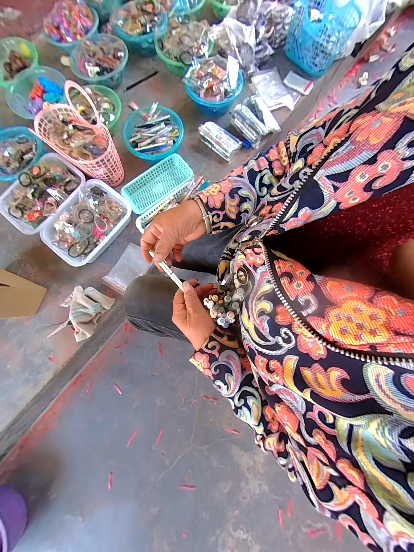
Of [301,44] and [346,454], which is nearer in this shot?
[346,454]

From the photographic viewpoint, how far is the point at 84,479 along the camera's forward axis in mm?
717

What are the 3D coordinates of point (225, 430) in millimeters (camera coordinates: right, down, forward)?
(74, 617, 732)

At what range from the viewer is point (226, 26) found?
2.477 feet

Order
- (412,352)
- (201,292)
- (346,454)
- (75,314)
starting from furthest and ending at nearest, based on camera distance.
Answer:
1. (75,314)
2. (201,292)
3. (346,454)
4. (412,352)

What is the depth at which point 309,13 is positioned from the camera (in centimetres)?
71.7

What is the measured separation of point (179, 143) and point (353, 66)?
4.089 feet

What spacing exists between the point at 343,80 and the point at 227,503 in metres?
2.150

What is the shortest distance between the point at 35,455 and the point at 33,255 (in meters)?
0.800

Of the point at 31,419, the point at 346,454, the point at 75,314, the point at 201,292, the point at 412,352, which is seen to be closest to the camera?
the point at 412,352

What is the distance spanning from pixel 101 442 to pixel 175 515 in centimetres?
37.8

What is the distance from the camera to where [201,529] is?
2.225 ft

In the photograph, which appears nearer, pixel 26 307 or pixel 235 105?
pixel 26 307

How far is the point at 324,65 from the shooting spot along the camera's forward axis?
79.1 centimetres

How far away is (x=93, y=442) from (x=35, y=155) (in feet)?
3.731

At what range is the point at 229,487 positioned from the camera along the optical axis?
27.67 inches

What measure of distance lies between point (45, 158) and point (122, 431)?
3.595 feet

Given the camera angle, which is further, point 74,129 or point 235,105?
point 235,105

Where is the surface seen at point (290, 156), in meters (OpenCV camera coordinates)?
(0.134, -0.192, 0.295)

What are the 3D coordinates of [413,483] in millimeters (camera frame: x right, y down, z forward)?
(125, 126, 111)

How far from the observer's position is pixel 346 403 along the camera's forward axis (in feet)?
0.464

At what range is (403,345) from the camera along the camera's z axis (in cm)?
10.2

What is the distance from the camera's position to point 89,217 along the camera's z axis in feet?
2.101
